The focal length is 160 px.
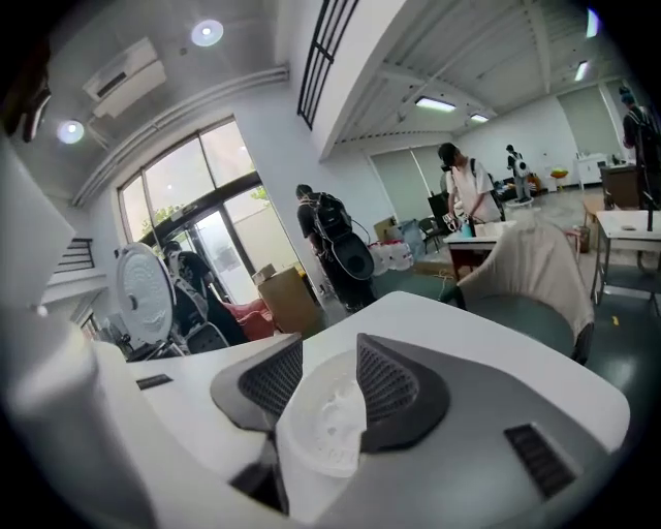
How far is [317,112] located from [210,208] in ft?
8.627

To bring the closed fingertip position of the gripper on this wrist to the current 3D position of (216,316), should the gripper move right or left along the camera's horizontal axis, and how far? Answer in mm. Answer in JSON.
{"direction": "left", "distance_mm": 920}

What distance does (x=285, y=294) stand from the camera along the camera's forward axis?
6.025 feet

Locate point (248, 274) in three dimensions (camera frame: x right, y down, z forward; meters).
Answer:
(-1.638, 0.344, 2.877)

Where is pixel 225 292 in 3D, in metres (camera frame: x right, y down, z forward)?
(-2.098, 0.717, 2.729)

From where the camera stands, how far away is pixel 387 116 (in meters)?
2.330

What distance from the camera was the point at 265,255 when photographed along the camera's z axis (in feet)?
9.732

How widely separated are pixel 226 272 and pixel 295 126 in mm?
3331

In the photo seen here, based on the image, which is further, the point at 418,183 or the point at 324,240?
the point at 418,183

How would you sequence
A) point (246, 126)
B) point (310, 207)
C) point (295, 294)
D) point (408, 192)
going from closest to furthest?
point (310, 207), point (295, 294), point (246, 126), point (408, 192)

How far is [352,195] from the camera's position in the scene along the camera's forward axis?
310.6 cm

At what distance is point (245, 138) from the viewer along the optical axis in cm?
247.9

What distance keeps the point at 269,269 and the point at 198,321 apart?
943 mm

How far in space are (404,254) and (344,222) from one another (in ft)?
4.756

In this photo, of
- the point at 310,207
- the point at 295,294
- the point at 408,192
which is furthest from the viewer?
the point at 408,192

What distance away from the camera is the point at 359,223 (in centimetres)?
316.1

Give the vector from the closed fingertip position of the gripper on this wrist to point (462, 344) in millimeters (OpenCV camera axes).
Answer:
(256, 113, 115)

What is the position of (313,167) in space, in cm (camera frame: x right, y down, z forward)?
(-34.9, -177.6, 285.8)

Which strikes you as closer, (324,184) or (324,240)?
(324,240)

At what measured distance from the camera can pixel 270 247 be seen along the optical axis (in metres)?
2.984

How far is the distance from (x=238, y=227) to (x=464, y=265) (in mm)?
3597

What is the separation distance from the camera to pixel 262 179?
2.646 meters

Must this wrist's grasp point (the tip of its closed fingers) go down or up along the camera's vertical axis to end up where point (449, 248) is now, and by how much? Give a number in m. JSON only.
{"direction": "up", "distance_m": 0.139}

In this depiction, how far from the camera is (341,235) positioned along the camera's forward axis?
1.477 metres

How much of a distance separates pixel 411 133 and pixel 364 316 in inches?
206.66

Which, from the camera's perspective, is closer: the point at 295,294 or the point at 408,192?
the point at 295,294

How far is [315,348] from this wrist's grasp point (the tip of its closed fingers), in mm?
364
